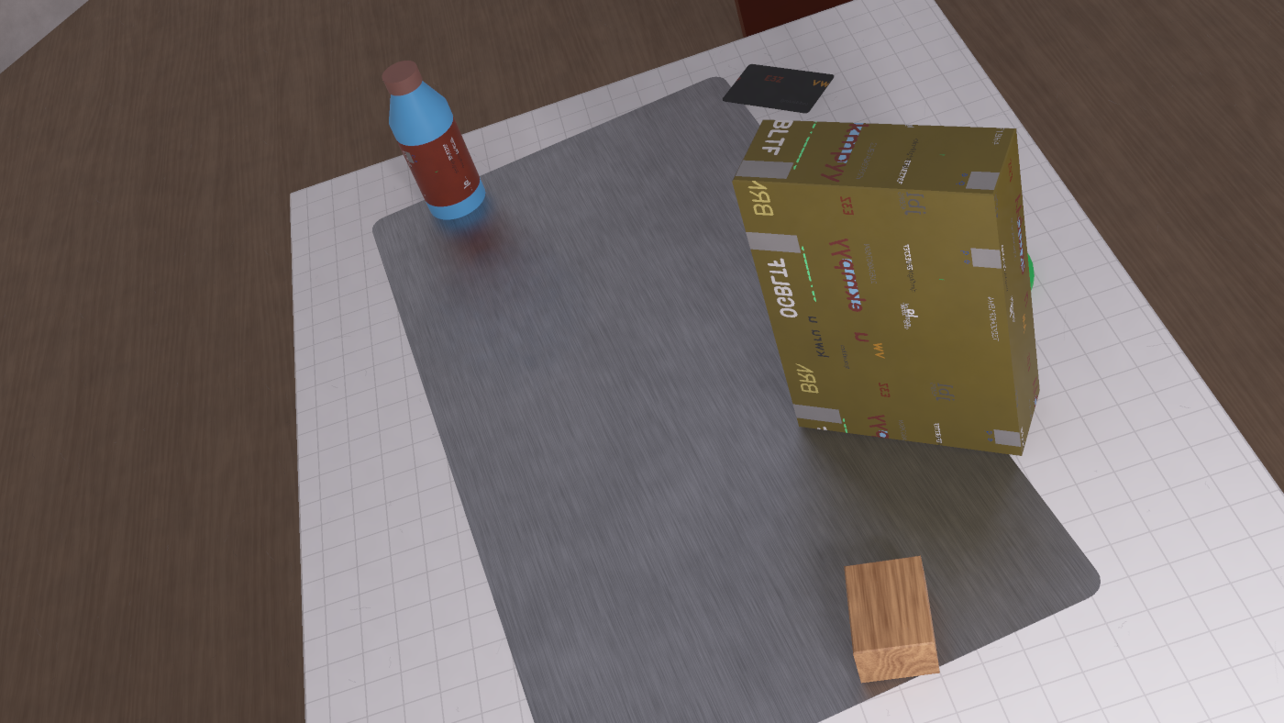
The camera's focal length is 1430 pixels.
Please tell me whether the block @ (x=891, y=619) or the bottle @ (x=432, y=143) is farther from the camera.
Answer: The bottle is the farther one.
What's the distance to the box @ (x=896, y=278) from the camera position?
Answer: It's 83.2 centimetres away.
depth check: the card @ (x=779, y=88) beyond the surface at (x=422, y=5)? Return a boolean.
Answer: false
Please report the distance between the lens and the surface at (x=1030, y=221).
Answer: 105.6 centimetres, roughly.
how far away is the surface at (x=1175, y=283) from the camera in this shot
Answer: The depth is 181.7 centimetres.
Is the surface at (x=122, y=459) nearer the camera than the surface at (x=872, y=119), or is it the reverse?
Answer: The surface at (x=872, y=119) sits closer.
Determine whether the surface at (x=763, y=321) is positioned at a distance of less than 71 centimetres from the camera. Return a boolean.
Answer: false
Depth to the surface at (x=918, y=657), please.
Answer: Close to 80.9 centimetres.
